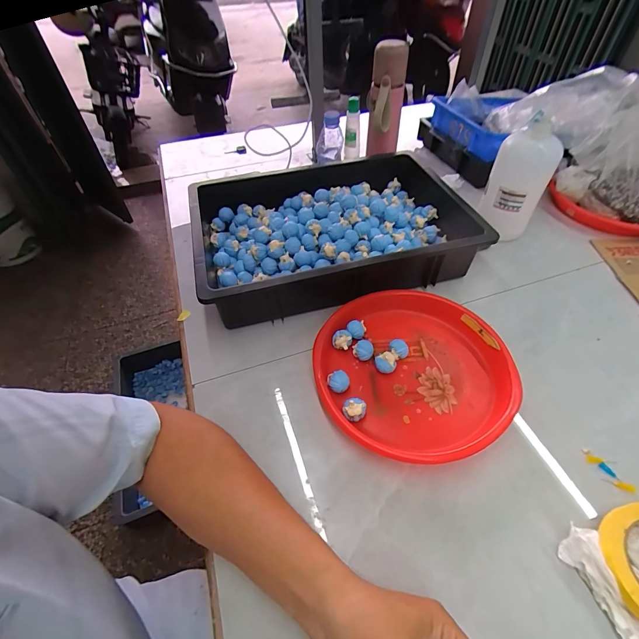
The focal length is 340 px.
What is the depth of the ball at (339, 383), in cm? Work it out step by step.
Edge pixels: (338, 369), (338, 393)
Actual span ≈ 3.2 cm
Span in the image = 393 - 369 = 24 px
Distance from the camera = focal length * actual span / span in the image = 340 * 3.2 / 24 = 45.3 cm
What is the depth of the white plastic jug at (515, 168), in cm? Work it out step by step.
Edge pixels: (548, 118), (491, 226)
Actual span ≈ 21.5 cm
Span in the image = sqrt((548 - 491)^2 + (226 - 118)^2) = 122 px
Distance from the camera = focal length * actual span / span in the image = 340 * 21.5 / 122 = 59.9 cm
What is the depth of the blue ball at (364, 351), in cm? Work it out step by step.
Edge pixels: (363, 339), (363, 361)
Actual span ≈ 3.2 cm
Span in the image = 361 - 339 = 22 px
Distance from the camera = focal length * actual span / span in the image = 340 * 3.2 / 22 = 49.5 cm
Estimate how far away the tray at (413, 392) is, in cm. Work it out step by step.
Edge pixels: (314, 380), (521, 380)
Actual span ≈ 28.1 cm
Span in the image = 521 - 314 = 207 px
Distance from the camera = focal length * actual span / span in the image = 340 * 28.1 / 207 = 46.2 cm
